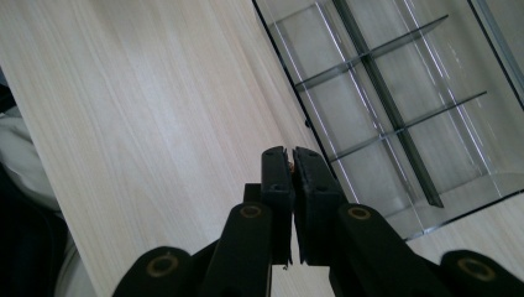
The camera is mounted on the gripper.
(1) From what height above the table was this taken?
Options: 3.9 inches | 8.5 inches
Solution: 8.5 inches
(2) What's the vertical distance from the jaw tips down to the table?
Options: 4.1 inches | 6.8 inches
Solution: 4.1 inches
